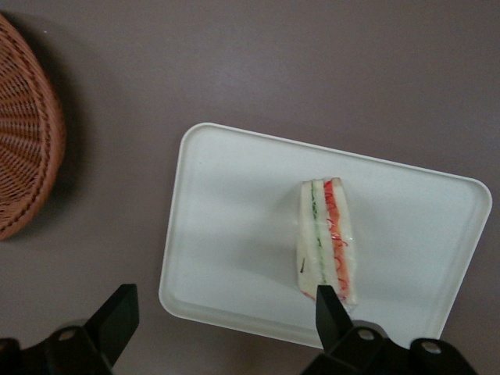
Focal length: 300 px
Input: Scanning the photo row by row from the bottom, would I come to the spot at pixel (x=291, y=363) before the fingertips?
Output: yes
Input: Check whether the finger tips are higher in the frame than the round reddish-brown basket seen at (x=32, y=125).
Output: no
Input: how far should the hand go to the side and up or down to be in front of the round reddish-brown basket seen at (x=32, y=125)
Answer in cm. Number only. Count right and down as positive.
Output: (-25.3, -9.8)
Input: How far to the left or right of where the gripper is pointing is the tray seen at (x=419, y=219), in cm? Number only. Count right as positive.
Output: +22.1
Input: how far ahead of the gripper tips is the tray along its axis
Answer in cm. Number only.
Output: 21.0
